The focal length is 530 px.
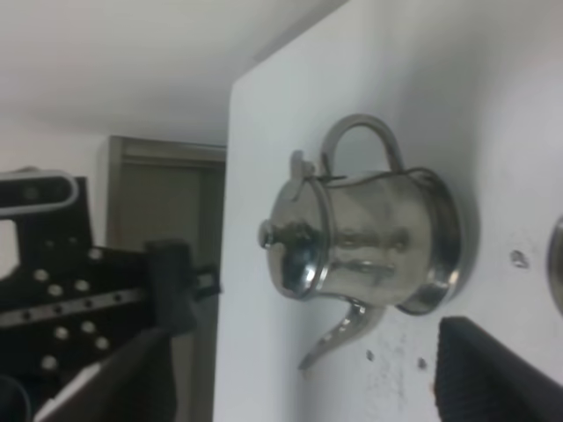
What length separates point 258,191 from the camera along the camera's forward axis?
0.642m

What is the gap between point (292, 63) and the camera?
564 millimetres

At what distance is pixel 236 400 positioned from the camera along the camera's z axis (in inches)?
26.61

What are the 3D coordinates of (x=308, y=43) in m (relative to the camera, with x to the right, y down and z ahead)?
(0.029, -0.170, 0.529)

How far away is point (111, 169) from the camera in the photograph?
3.541 ft

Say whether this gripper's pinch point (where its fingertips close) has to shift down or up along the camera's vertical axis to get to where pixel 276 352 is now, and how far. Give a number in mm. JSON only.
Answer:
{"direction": "down", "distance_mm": 113}

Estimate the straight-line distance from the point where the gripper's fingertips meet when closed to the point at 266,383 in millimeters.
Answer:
482

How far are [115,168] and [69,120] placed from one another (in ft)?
0.410

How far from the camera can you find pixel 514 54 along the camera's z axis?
10.99 inches

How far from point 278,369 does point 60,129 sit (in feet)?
2.507

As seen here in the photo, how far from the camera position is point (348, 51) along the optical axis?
0.450m

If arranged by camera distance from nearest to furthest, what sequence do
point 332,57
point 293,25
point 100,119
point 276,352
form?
point 332,57 < point 276,352 < point 293,25 < point 100,119

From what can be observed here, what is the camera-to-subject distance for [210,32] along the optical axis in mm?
670

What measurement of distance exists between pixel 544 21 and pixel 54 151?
1.070 metres

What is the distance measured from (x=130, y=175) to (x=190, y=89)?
0.311 m

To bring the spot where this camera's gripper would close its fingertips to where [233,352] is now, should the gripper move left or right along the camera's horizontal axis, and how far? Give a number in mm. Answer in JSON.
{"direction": "left", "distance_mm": 65}

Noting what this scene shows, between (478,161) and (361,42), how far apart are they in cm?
17.7

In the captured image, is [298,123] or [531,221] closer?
[531,221]

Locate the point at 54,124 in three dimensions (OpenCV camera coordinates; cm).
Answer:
(-44.0, -17.6, 104.6)

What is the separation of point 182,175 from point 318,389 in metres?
0.760

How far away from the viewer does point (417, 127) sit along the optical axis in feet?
1.158

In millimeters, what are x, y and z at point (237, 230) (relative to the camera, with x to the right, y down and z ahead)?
(-57, 22, 713)

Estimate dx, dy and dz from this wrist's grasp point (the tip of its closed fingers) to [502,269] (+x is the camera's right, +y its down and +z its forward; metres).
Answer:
(0.110, -0.002, 0.155)

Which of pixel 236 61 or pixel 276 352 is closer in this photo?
pixel 276 352

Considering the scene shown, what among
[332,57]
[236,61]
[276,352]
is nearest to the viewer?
[332,57]

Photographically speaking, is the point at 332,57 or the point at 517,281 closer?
the point at 517,281

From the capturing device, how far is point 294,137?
0.546 meters
